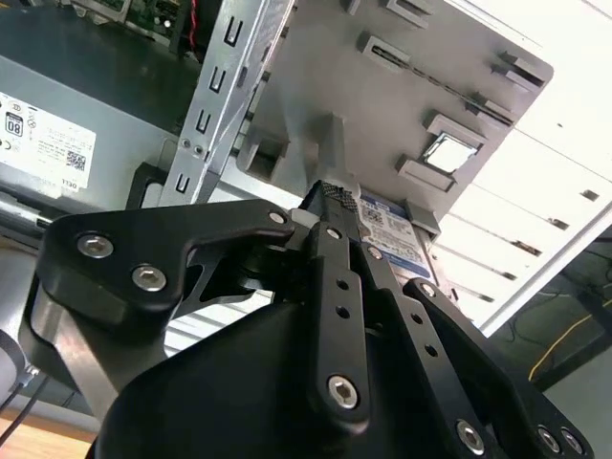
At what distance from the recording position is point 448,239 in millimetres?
421

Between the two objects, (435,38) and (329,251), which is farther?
(435,38)

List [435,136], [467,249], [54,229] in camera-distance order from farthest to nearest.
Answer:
[467,249]
[435,136]
[54,229]

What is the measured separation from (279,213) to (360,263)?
0.099ft

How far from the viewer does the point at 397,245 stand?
31.2 cm

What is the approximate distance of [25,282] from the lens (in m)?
0.425

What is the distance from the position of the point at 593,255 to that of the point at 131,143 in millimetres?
1643

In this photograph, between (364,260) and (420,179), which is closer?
(364,260)

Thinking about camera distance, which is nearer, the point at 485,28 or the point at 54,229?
the point at 54,229

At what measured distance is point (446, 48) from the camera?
1.019 feet

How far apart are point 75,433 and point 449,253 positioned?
1.597m

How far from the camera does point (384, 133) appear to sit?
35.0 cm

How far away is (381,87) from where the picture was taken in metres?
0.330

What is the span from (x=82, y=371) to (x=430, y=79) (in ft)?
1.090

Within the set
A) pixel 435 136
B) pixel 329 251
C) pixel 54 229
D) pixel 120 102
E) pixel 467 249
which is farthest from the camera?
pixel 467 249

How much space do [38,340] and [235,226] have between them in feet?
0.163

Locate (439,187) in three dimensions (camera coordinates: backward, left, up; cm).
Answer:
(-37.0, -13.2, 3.9)

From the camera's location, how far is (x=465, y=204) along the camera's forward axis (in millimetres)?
396

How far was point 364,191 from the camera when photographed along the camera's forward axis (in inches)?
14.84

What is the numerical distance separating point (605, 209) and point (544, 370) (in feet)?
5.672

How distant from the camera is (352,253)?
0.418ft

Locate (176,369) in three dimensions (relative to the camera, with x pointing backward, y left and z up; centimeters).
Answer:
(-6.2, 2.1, -2.3)

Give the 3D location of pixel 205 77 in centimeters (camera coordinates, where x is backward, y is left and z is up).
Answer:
(-17.4, 4.6, 6.9)
